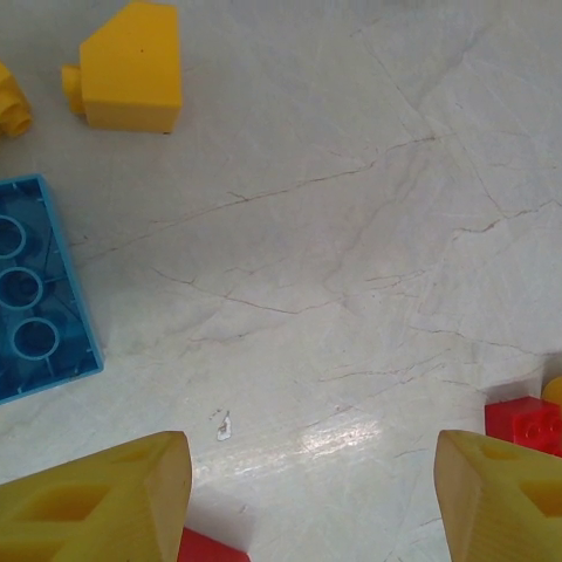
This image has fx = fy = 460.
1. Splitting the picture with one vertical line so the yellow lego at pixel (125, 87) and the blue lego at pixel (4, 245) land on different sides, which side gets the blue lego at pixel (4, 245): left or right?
left
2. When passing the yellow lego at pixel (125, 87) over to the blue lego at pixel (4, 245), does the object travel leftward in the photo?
yes
